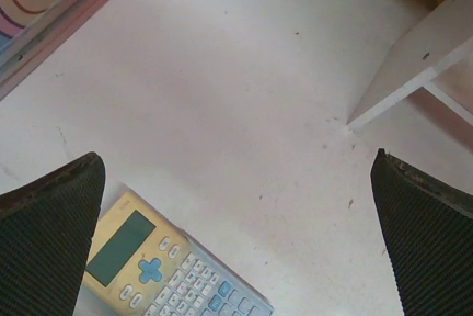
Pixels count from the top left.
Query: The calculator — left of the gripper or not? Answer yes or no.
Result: Yes.
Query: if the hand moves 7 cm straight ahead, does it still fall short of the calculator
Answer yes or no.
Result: No.
